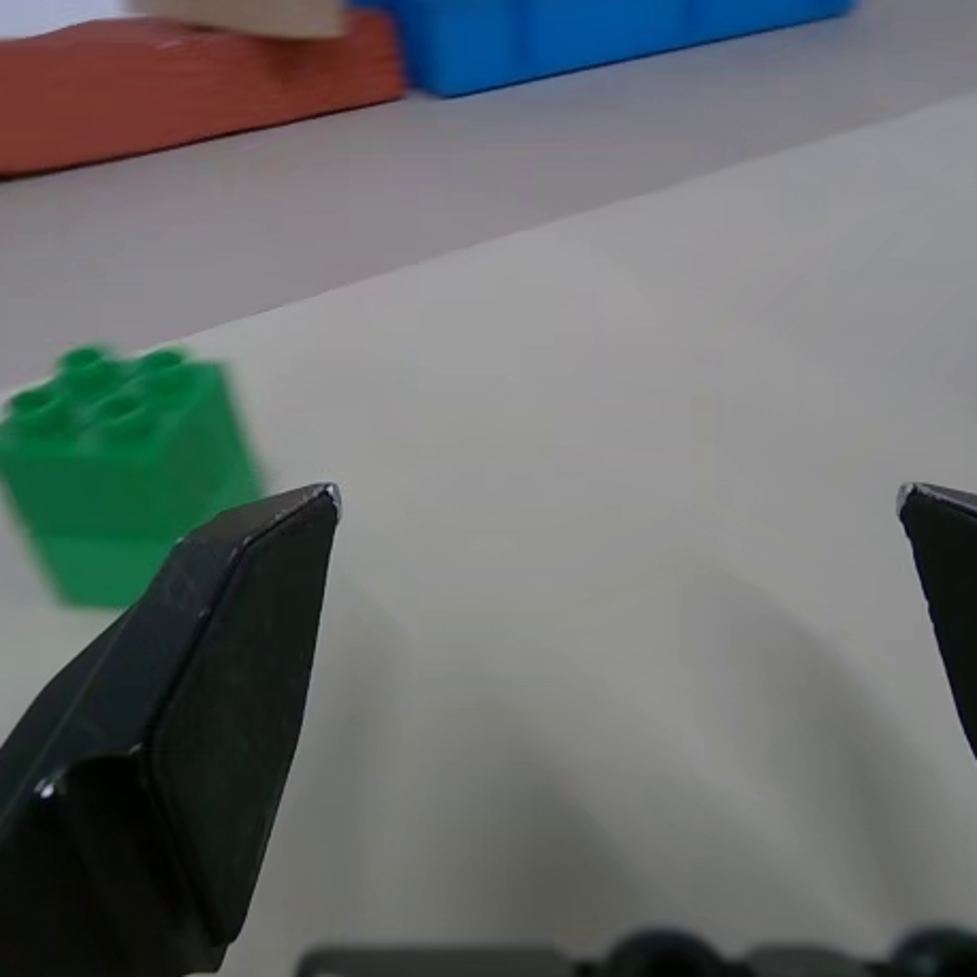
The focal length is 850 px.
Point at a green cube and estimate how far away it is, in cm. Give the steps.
Pixel: (120, 453)
Edge pixels: (20, 521), (231, 405)
Size in pixels = √((231 − 20)² + (521 − 405)²) = 241 px
Real size ≈ 4.2 cm
Depth = focal length × real size / size in pixels = 850 × 4.2 / 241 = 14.8 cm
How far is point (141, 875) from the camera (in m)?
0.062
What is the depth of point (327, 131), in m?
0.410
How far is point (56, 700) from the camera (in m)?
0.062
